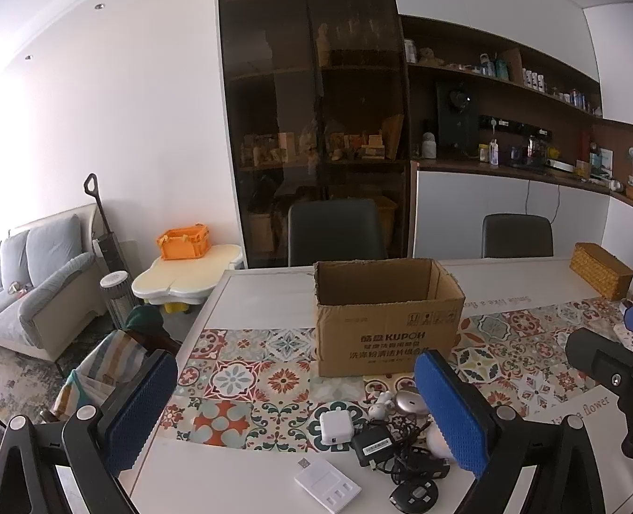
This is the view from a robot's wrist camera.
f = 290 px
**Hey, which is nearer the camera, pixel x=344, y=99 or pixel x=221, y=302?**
pixel x=221, y=302

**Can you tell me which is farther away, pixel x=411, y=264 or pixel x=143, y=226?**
pixel x=143, y=226

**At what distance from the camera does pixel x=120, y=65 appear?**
1.30 meters

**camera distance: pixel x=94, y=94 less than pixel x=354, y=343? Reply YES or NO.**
NO

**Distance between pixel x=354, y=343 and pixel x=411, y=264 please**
0.20 meters

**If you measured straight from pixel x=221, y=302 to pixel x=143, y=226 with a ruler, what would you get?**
1.46 meters

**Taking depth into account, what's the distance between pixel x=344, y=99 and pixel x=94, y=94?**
1.76 meters

